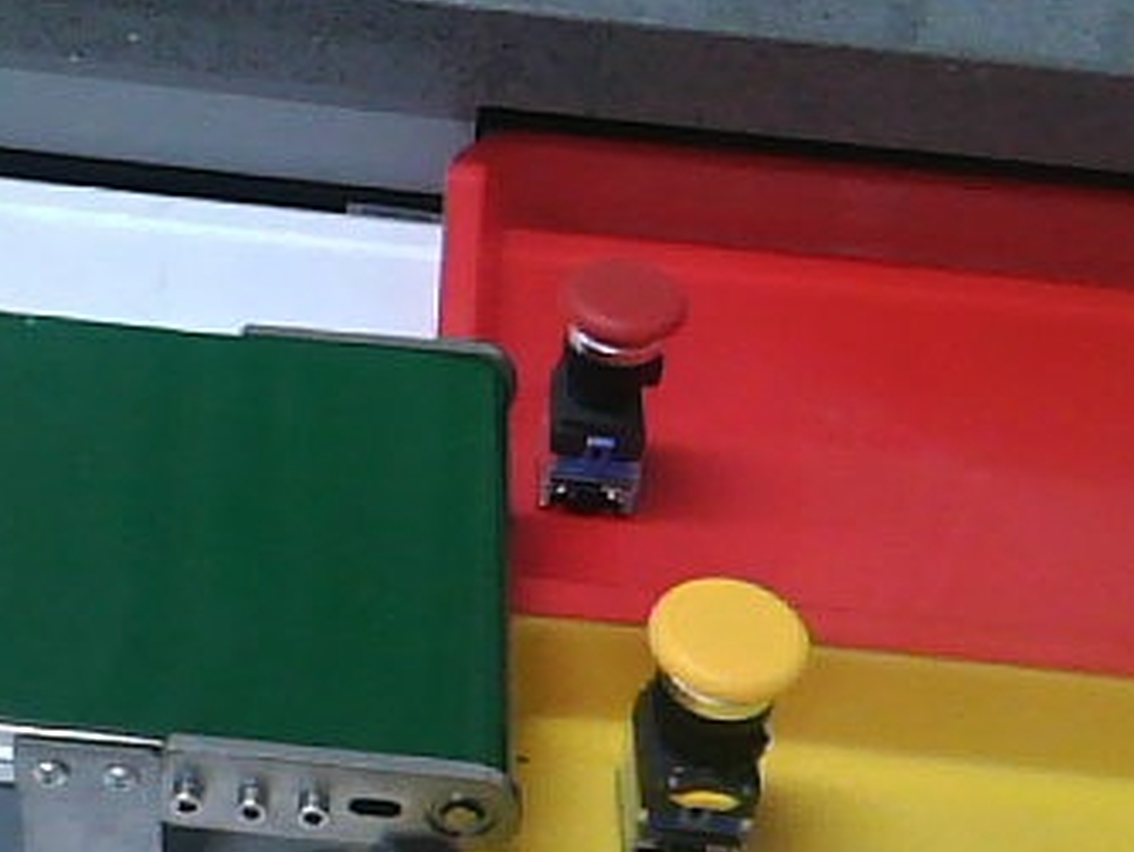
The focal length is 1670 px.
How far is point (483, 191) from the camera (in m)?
0.62
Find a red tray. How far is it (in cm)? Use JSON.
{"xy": [1003, 422], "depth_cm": 57.9}
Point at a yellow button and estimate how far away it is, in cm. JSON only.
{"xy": [731, 646], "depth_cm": 39.1}
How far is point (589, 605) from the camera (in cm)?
46.2
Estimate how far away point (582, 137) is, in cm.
63.2
